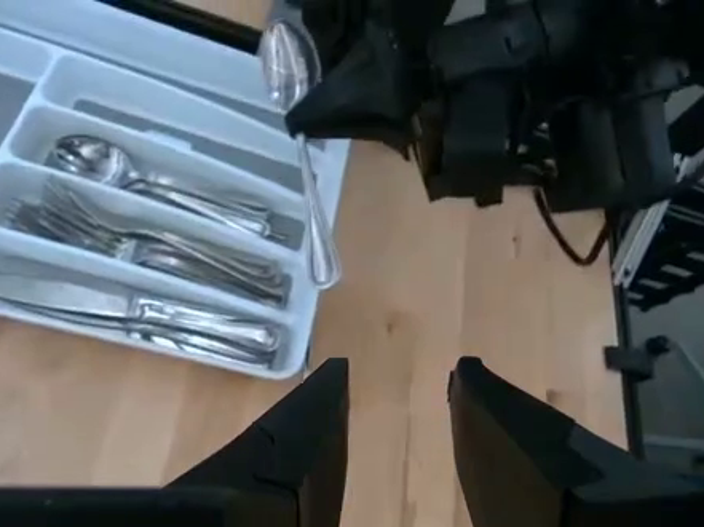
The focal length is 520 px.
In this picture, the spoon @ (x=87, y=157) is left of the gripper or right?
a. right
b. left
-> b
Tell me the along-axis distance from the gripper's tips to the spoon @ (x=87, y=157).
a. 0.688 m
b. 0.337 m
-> b
